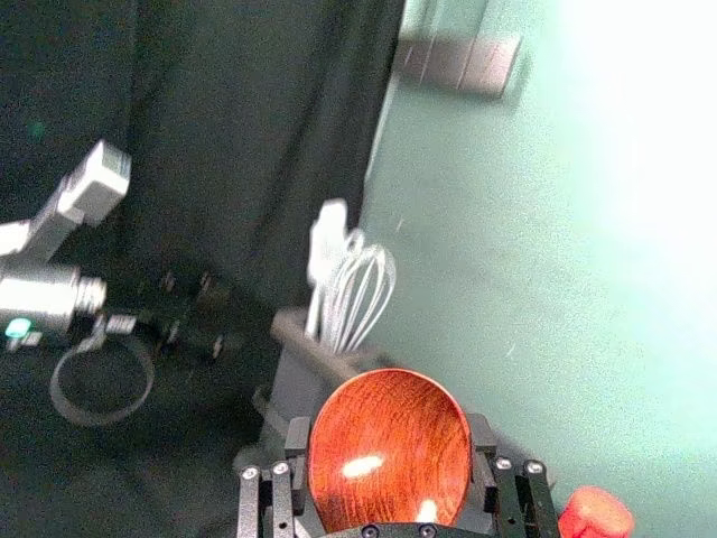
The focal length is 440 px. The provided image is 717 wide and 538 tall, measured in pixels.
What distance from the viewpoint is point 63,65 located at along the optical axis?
640 mm

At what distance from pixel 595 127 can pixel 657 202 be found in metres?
0.153

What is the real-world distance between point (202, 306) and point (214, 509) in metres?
0.206

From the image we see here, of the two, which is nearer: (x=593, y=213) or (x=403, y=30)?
(x=593, y=213)

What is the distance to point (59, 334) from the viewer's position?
14.93 inches

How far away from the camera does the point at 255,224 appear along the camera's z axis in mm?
939

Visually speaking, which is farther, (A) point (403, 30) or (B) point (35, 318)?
(A) point (403, 30)

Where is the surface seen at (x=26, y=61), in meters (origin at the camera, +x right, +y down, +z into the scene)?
(-0.468, -0.295, 0.618)

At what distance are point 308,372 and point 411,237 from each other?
0.627 metres

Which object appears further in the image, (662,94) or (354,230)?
(354,230)

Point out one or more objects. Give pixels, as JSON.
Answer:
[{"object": "spoon bowl", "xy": [389, 450]}]

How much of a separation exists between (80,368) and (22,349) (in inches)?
2.60

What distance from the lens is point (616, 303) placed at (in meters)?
0.703

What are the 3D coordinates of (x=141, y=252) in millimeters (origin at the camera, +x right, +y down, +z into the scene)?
(-413, -33, 840)

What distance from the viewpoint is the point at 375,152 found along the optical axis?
38.81 inches

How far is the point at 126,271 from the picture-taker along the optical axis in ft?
2.538

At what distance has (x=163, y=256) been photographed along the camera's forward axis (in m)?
0.866

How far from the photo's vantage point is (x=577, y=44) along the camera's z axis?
72.1cm
